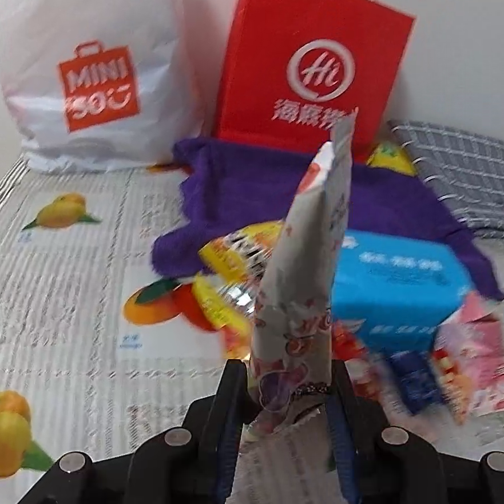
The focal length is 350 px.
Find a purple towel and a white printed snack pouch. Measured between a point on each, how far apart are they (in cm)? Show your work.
Purple towel: pixel (237, 186), depth ≈ 41.2 cm
White printed snack pouch: pixel (291, 323), depth ≈ 8.3 cm
Offset in the image plane ≈ 13.6 cm
Depth offset = 41.2 − 8.3 = 32.9 cm
Total distance = √(offset in the image plane² + depth offset²) = √(13.6² + 32.9²) = 35.6 cm
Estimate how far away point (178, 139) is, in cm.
40.0
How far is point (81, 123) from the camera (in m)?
0.321
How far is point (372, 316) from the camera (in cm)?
24.4
